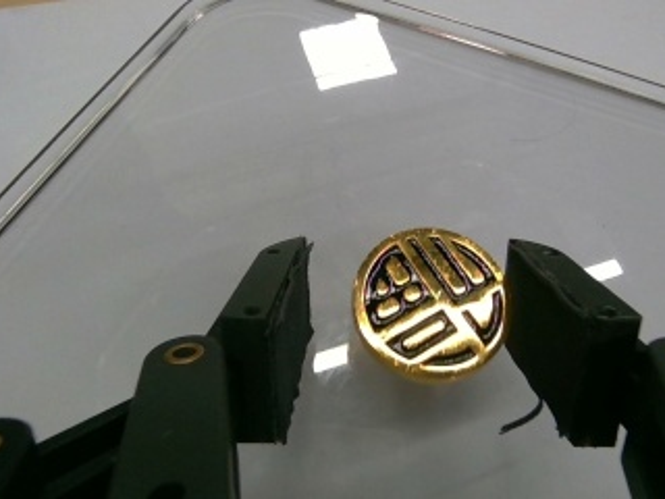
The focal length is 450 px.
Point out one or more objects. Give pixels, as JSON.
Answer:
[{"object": "gold knob", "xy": [431, 306]}]

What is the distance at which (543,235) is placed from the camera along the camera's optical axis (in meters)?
0.141

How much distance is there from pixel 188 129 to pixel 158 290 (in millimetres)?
60

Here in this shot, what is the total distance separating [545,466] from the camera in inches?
4.37

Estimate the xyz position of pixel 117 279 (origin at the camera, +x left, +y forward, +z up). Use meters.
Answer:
(0.063, 0.138, -0.009)

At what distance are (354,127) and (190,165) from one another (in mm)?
58

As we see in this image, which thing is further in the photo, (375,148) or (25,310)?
(375,148)

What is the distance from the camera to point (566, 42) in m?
0.182

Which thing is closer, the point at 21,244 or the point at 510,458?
the point at 510,458

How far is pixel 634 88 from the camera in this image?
168 millimetres

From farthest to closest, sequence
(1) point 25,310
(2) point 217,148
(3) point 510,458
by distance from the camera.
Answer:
(2) point 217,148, (1) point 25,310, (3) point 510,458

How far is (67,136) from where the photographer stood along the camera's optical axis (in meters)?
0.164

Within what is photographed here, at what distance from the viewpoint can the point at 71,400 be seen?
124mm

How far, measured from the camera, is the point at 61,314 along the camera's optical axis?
0.439 ft

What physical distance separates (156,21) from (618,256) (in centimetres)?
19.6

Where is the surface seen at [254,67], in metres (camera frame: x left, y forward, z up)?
(0.030, 0.176, 0.070)

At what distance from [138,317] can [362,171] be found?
3.27 inches

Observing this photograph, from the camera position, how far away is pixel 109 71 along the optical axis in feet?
0.582
